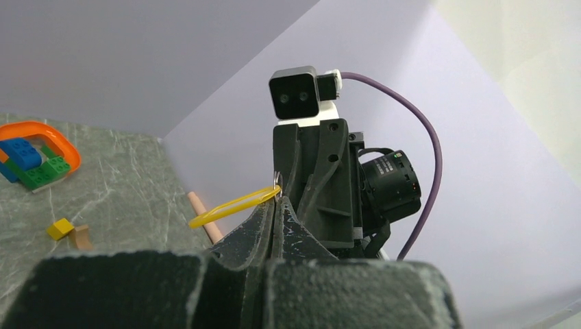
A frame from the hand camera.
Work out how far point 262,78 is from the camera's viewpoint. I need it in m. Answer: I'd estimate 0.894 m.
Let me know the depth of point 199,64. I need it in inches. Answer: Its depth is about 31.6 in.
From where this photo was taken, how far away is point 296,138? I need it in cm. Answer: 23.8 cm from the camera.
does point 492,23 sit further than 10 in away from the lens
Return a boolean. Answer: True
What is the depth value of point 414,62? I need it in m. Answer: About 0.776 m from the camera.
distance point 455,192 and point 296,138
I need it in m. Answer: Best guess: 0.662 m.
